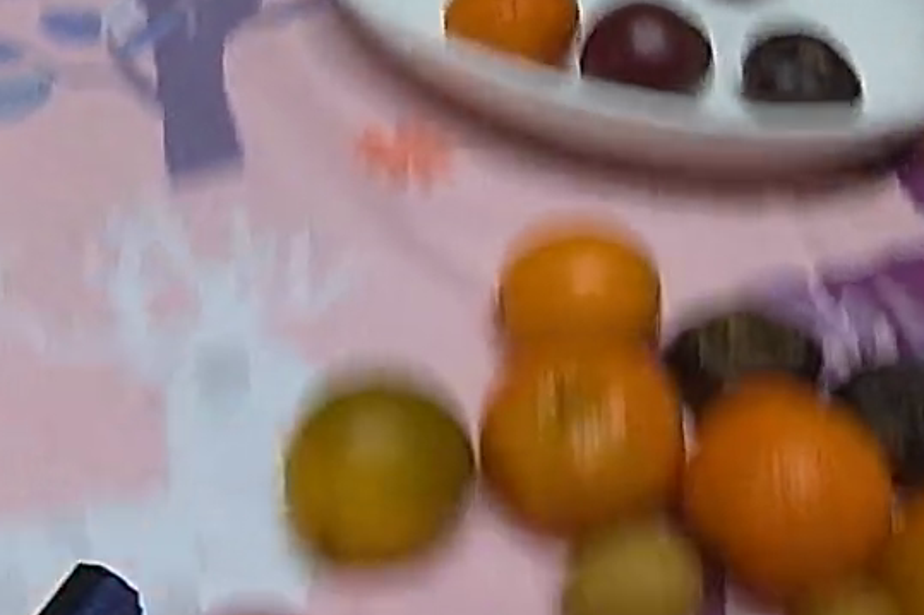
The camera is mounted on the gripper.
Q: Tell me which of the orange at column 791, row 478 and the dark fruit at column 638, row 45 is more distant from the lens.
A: Checking the orange at column 791, row 478 against the dark fruit at column 638, row 45, the farther from the camera turns out to be the dark fruit.
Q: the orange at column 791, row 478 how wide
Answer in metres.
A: Side to side, the width of the orange at column 791, row 478 is about 0.046 metres.
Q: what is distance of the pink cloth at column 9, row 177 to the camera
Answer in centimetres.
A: The estimated depth of the pink cloth at column 9, row 177 from the camera is 28.2 centimetres.
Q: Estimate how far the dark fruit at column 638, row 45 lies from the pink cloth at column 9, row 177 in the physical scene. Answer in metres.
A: A straight line from the pink cloth at column 9, row 177 to the dark fruit at column 638, row 45 would be 0.193 metres long.
